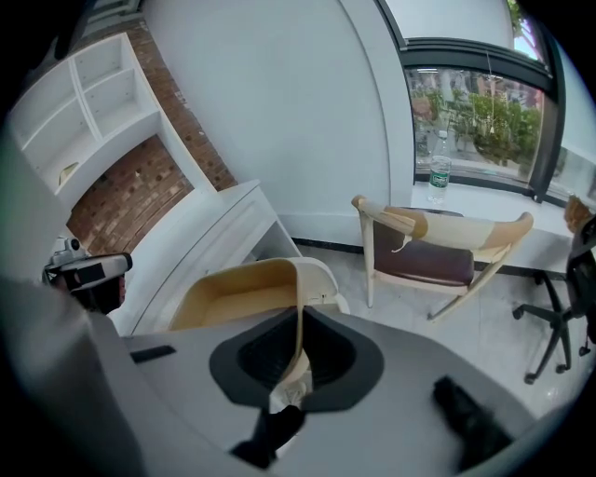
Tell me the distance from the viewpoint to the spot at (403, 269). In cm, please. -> ~37.0 centimeters
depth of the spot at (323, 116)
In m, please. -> ~0.454 meters
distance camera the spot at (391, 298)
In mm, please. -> ~653 millimeters
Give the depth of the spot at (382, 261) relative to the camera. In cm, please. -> ~42.1 centimeters
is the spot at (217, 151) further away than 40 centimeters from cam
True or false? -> true
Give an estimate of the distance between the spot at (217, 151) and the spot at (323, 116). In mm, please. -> ~847 millimeters
